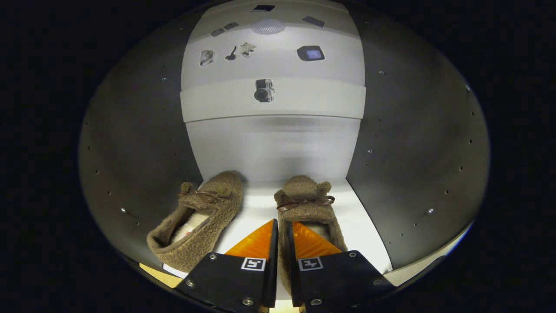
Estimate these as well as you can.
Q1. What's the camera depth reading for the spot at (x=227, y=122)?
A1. Around 22.8 cm

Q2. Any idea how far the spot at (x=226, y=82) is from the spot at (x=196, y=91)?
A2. Around 6.1 cm

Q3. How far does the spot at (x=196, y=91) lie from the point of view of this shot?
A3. Around 19.0 cm

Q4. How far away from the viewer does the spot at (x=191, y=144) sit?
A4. Around 24.5 cm

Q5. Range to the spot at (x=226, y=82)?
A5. Around 18.9 cm

